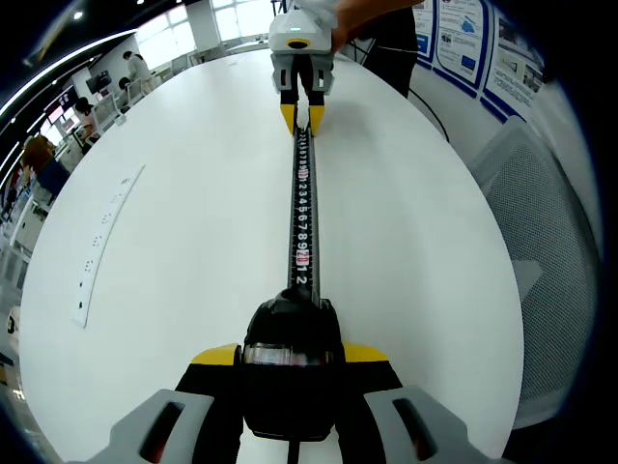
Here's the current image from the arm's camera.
what is distance of the spot at (281,84) to the camera
[centimetres] Answer: 22.0
Let me know the depth of the spot at (270,355). [centimetres] Answer: 7.4
camera to the black tape measure case seen at (291,362) distance pls
[centimetres] Answer: 7.1
Seen from the camera, which is farther off, the spot at (215,296) or the spot at (288,226)? Answer: spot at (288,226)
What's the distance to the spot at (366,127) from the camera position? [centimetres] Answer: 28.6
How much distance separates the camera from the spot at (435,279)? [centimetres] Answer: 16.3
What distance is there between the spot at (366,127) and the black tape measure case seen at (291,362)? [centimetres] Answer: 34.5
